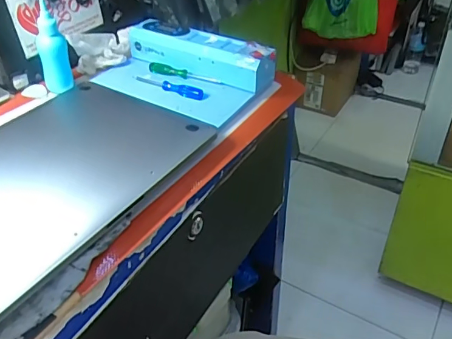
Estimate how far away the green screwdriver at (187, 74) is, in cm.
58.9
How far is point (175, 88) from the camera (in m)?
0.558
